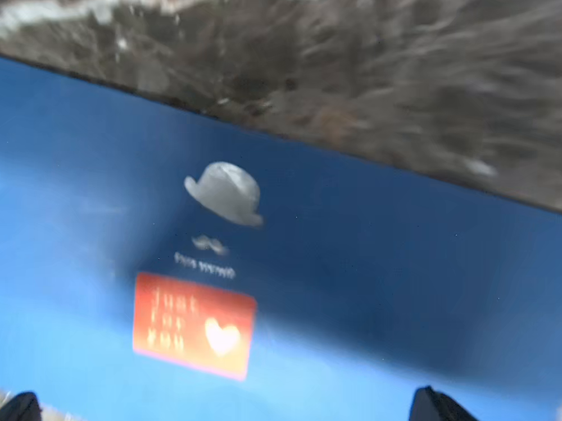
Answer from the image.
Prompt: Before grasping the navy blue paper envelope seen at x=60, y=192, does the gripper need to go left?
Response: yes

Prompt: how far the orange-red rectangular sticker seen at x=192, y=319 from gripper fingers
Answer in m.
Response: 0.029m

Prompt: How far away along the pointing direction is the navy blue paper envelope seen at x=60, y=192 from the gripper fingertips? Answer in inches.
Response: 1.5in

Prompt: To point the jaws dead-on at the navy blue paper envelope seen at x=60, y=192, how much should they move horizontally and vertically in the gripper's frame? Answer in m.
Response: left by 0.050m / up by 0.037m

